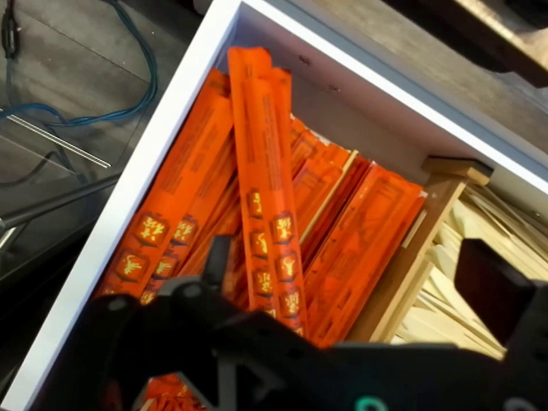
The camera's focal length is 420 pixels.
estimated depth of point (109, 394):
7.9 centimeters
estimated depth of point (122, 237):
27.7 centimeters
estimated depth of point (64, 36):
92.5 centimeters
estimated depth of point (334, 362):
7.9 centimeters
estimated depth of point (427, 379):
8.6 centimeters
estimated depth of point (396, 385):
8.4 centimeters
